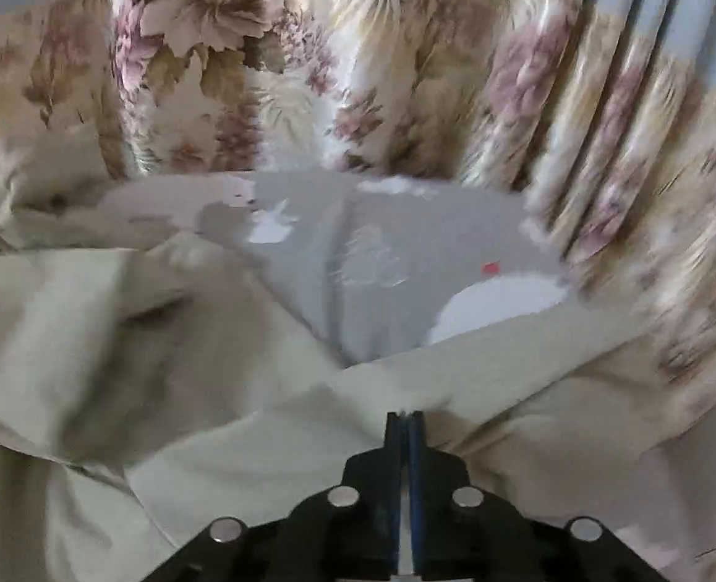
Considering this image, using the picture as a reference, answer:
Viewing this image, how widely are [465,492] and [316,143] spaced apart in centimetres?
40.1

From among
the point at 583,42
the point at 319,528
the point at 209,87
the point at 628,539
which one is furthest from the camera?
the point at 209,87

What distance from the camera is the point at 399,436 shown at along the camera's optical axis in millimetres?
102

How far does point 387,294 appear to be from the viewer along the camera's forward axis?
24.4cm

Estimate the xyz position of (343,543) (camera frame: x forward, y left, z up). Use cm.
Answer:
(6.3, 0.4, -4.9)

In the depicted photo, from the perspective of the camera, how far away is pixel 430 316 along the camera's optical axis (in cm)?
23.4

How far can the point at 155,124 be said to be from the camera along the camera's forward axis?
0.378m

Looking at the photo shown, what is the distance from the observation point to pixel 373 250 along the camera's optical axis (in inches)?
10.81

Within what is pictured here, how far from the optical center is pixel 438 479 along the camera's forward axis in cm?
8.2

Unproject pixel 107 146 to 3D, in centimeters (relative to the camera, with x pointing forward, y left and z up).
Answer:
(45.3, 38.2, 22.2)

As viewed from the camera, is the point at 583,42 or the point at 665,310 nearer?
the point at 583,42

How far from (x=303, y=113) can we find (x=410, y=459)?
1.311 feet

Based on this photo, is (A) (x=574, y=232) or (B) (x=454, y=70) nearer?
(B) (x=454, y=70)

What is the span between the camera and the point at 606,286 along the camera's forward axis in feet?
1.808

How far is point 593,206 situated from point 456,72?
0.849ft

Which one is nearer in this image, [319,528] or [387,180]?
[319,528]

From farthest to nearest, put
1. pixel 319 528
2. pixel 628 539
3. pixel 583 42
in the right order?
pixel 583 42
pixel 628 539
pixel 319 528

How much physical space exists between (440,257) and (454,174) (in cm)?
20.3

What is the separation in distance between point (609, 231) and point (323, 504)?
0.547 m

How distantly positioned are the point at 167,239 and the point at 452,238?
0.221m

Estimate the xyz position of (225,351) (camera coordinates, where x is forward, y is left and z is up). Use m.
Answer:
(0.190, 0.070, -0.030)

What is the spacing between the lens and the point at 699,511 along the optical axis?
1.537 ft

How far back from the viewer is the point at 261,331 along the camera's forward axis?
7.95 inches
